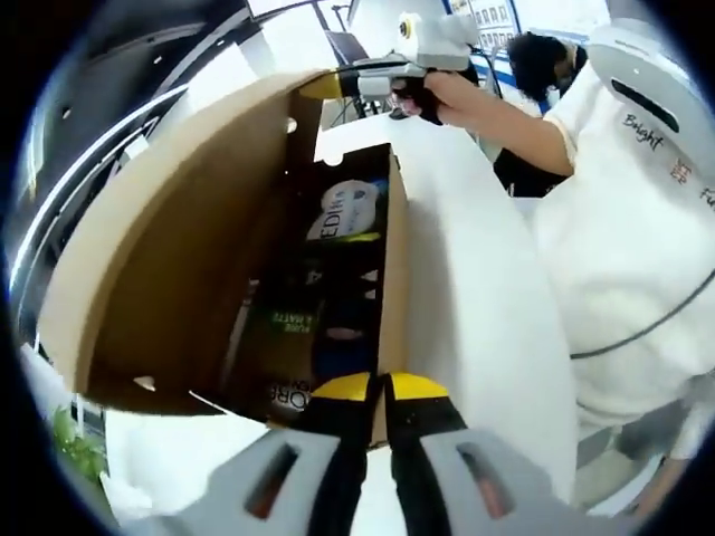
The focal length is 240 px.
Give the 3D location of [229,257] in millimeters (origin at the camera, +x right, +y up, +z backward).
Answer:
(-142, 14, -198)

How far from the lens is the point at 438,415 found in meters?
0.071

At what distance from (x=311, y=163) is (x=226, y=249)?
6.42 inches

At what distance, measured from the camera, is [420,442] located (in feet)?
0.185

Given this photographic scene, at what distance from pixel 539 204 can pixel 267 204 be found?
356 millimetres

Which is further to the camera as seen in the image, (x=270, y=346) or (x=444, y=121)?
(x=444, y=121)

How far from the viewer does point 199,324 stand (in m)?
0.155

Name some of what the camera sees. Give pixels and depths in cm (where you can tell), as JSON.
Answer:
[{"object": "white soft pouch", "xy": [341, 212], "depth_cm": 23.8}, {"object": "white shirt", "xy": [637, 222]}, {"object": "white table", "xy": [480, 290], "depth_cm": 21.2}, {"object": "brown shoe box", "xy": [393, 279]}]

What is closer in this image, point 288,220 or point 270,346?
point 270,346

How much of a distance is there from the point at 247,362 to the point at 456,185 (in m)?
0.332

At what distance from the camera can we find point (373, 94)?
7.33 inches

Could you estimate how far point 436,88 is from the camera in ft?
0.624

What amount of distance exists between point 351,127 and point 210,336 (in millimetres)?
664

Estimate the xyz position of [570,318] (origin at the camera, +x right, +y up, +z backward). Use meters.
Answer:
(0.178, -0.043, -0.157)

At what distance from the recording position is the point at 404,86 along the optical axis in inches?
7.59

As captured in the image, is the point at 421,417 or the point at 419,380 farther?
the point at 419,380

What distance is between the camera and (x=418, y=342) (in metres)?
0.203

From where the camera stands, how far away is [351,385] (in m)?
0.095
